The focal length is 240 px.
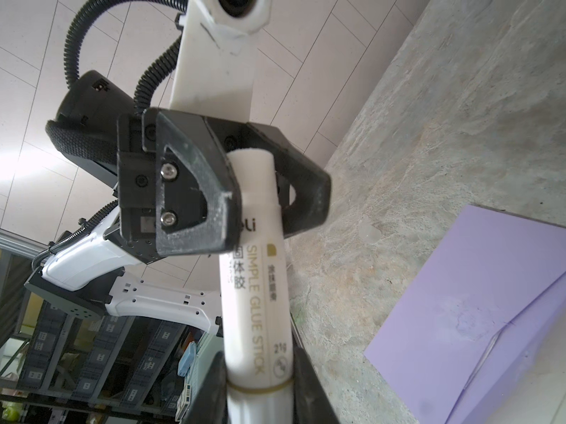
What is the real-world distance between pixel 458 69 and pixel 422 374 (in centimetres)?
43.7

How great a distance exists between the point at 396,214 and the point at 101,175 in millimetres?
402

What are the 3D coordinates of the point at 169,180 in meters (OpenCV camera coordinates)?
(-0.054, -0.014, 0.107)

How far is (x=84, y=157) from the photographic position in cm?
17.1

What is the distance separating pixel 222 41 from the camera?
127 millimetres

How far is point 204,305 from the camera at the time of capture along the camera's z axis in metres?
0.408

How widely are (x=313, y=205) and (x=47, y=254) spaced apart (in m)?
0.397

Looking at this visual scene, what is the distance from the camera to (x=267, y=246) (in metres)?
0.077

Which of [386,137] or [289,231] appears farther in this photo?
[386,137]

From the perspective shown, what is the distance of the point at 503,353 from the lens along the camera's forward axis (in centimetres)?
23.9

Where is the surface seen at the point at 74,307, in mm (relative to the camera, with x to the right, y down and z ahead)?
(-326, 139, 327)

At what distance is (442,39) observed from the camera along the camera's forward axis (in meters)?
0.508

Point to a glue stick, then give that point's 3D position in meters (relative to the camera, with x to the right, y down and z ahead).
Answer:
(254, 294), at (-0.009, 0.025, 0.074)

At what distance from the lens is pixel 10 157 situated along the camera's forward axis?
515 millimetres

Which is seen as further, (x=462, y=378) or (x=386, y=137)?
(x=386, y=137)

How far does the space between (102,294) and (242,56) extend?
1.299 ft

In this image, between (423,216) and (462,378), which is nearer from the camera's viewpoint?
(462,378)

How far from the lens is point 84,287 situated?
0.329 m
